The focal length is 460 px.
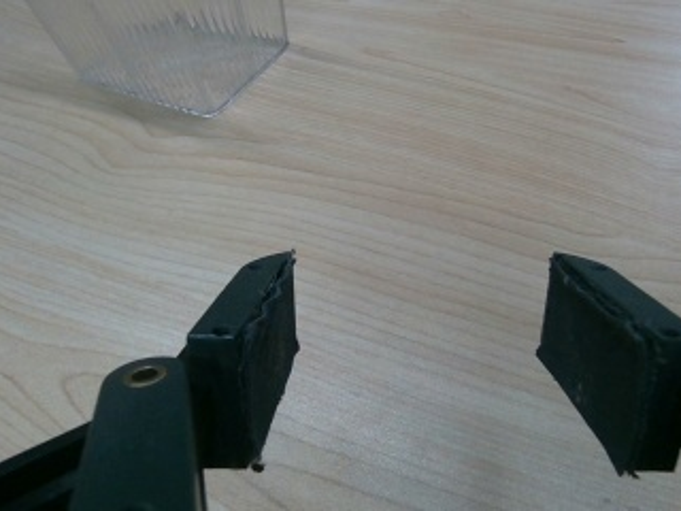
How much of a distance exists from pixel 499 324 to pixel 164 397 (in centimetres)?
12.3

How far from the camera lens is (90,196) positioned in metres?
0.22

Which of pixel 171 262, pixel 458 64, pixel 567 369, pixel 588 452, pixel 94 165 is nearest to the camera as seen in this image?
pixel 567 369

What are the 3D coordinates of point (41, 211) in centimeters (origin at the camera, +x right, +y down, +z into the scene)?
(-13.1, -1.9, 21.5)

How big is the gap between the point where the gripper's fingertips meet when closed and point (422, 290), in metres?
0.06

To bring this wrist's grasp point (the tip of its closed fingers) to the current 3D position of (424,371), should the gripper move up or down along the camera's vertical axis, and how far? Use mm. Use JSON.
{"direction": "down", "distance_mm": 32}

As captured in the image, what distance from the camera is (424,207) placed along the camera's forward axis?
0.636 feet

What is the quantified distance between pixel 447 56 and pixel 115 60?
17.6 cm

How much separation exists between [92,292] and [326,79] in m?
0.16

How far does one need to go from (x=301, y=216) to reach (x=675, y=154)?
6.76 inches

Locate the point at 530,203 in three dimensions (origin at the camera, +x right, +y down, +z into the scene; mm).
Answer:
(81, -22, 189)

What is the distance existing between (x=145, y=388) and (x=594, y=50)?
286 millimetres

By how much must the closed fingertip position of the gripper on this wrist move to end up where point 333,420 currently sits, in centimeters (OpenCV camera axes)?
(-2.1, 4.5, 3.5)

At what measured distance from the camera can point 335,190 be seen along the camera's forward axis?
205 mm

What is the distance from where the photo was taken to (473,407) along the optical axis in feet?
0.47

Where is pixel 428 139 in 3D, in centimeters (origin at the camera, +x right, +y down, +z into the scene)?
(4.3, -5.6, 21.9)

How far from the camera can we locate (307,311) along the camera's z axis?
0.17 meters

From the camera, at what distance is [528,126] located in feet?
0.71

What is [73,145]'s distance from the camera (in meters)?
0.24

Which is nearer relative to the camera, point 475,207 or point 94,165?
point 475,207

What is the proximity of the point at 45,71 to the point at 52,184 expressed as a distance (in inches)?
4.07

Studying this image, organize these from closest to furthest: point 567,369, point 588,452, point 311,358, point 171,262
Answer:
point 567,369
point 588,452
point 311,358
point 171,262

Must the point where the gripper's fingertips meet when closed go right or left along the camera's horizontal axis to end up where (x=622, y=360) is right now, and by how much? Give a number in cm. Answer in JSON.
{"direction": "right", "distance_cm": 2.7}

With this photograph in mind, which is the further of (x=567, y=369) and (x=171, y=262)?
(x=171, y=262)

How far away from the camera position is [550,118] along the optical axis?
220mm

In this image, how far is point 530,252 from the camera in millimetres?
175

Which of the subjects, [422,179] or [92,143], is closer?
[422,179]
